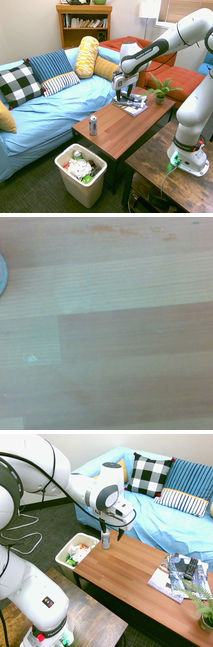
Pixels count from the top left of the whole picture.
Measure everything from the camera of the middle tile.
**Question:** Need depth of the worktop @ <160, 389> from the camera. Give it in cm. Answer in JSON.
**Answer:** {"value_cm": 43.6}

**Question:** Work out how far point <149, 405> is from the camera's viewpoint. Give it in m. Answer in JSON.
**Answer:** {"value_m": 0.435}

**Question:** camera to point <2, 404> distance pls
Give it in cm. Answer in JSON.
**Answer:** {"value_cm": 43.4}

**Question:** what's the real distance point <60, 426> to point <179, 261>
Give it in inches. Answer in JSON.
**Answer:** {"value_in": 7.1}

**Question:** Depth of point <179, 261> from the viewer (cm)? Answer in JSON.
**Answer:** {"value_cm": 44.4}

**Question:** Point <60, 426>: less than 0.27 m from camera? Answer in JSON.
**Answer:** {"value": false}

